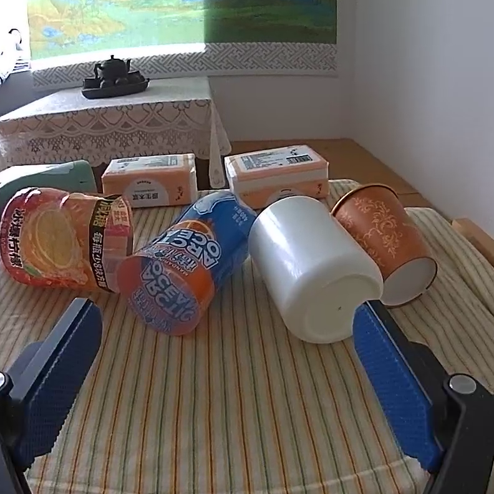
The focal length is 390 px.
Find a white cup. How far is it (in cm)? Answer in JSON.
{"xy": [319, 275], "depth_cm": 22.5}
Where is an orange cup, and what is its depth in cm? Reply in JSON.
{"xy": [371, 213], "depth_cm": 29.4}
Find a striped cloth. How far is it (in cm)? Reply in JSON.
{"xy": [229, 447], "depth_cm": 17.9}
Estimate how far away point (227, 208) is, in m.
0.314
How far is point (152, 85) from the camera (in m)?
1.459
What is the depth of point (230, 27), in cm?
167.6
